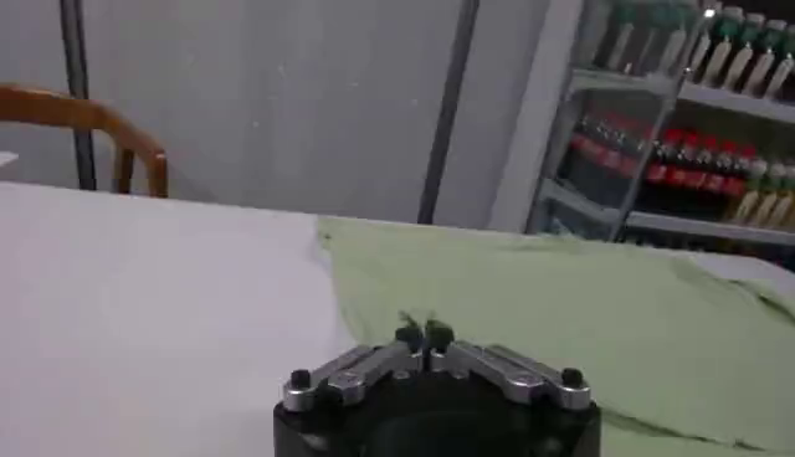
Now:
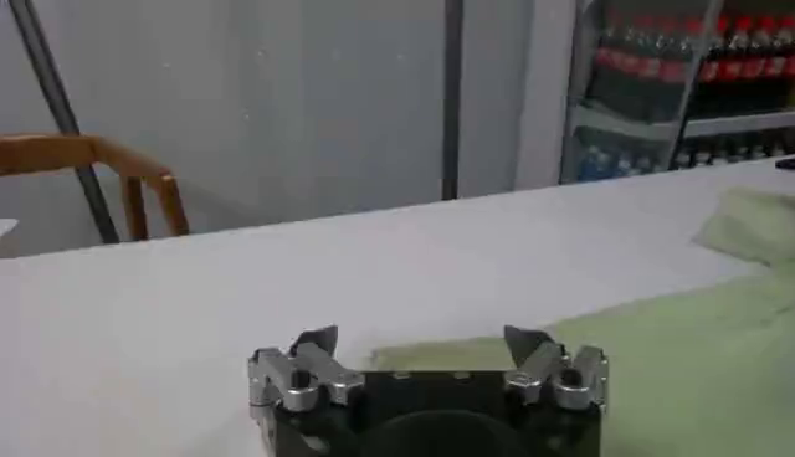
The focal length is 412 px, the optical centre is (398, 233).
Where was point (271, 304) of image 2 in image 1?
[217, 261]
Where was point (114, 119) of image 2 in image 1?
[126, 95]
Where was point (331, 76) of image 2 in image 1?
[335, 103]
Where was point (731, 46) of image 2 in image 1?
[679, 156]
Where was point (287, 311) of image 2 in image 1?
[228, 268]
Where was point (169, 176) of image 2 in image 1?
[162, 155]
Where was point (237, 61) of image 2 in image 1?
[254, 70]
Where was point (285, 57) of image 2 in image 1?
[297, 77]
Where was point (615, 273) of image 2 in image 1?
[499, 299]
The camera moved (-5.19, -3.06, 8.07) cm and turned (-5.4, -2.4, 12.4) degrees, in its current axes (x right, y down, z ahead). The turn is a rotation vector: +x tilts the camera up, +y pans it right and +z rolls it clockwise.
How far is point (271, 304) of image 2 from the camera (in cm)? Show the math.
Match in image 1: (217, 261)
Lens distortion: small
With the camera's turn undone = (217, 261) rotated by (5.4, 2.4, -12.4) degrees = (244, 258)
Parallax in y = 258 - 304 = -46 px
Pixels from centre = 258 - 233 = 25 px
Depth = (focal length * move down - pixels from centre * move ahead) / parallax = (412 * (-3.06) - 25 * 8.07) / (-46) = (-1260.72 - 201.75) / (-46) = -1462.47 / (-46) = 31.8 cm
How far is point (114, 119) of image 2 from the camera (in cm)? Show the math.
Match in image 1: (126, 95)
Lens distortion: small
With the camera's turn undone = (126, 95) rotated by (5.4, 2.4, -12.4) degrees = (115, 116)
Parallax in y = 116 - 119 = -3 px, too small to triangulate
Depth by eye ~ 126.4 cm
